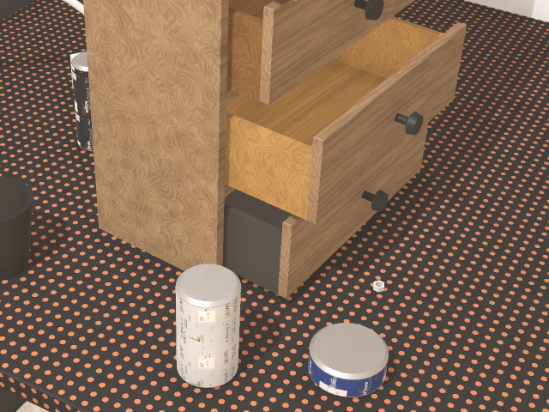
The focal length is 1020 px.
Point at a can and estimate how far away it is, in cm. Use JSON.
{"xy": [347, 360], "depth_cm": 107.6}
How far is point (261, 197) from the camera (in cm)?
112.6
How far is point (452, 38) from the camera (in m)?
1.234
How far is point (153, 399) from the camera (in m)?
1.065
